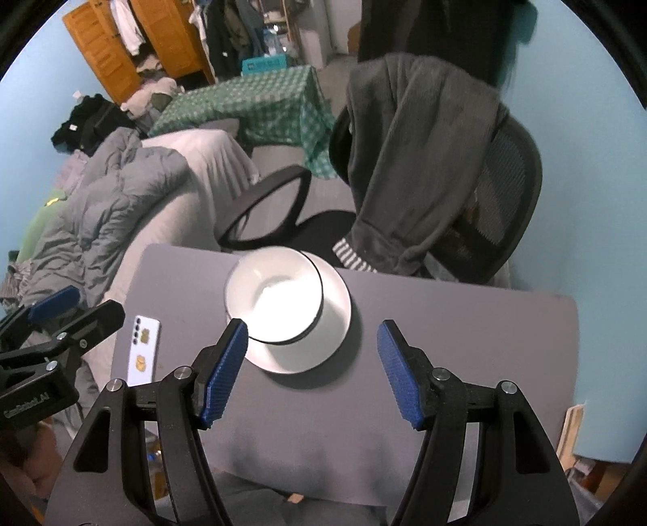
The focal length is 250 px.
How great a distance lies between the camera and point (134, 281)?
41.1 cm

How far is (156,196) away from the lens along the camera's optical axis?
738 millimetres

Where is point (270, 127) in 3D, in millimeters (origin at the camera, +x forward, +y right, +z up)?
(1276, -240, 781)

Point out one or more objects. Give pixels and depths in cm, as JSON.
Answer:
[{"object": "bowls", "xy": [275, 299], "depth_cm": 25.5}]

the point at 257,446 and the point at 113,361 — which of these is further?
the point at 113,361

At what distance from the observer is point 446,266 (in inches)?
19.30

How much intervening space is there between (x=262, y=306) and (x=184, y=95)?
1.89 meters

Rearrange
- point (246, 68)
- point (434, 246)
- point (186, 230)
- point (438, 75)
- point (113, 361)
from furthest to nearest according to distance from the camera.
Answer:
point (246, 68) > point (186, 230) > point (434, 246) > point (113, 361) > point (438, 75)

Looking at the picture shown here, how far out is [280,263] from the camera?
0.27 metres

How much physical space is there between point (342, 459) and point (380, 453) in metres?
0.05

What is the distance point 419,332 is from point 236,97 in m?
1.46

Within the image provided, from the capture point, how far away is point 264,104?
1133mm

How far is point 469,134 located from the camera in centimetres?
27.7

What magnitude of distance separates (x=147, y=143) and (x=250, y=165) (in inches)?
23.93

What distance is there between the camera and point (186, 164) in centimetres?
76.9

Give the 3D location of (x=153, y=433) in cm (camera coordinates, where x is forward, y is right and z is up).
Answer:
(28.9, -27.2, -29.3)

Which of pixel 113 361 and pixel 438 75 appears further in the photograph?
pixel 113 361

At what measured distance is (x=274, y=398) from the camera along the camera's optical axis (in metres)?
0.31
